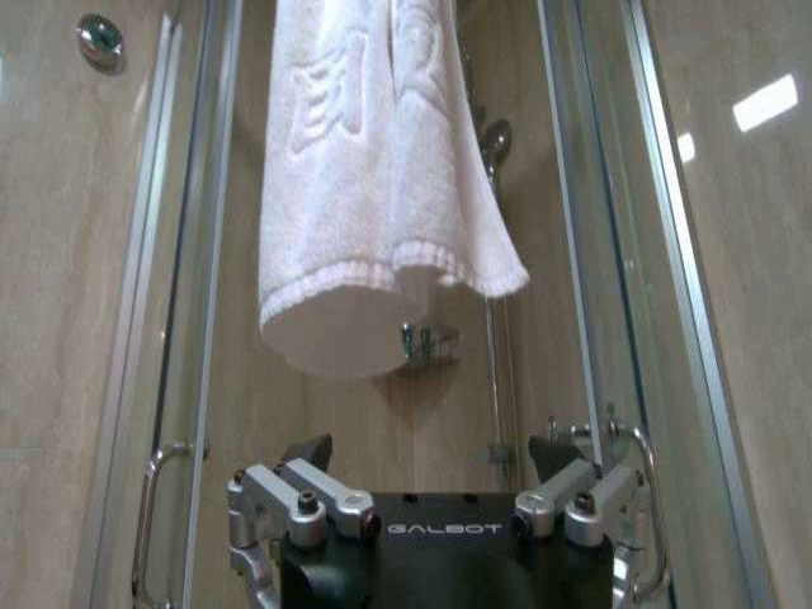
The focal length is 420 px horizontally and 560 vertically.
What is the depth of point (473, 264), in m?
0.344
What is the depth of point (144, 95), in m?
1.016
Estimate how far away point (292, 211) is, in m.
0.369
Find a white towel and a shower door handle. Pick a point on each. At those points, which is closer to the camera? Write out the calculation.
White towel: at (378, 206), depth ≈ 34.8 cm
Shower door handle: at (175, 449), depth ≈ 53.0 cm
Comparison: 34.8 < 53.0
Closer: white towel
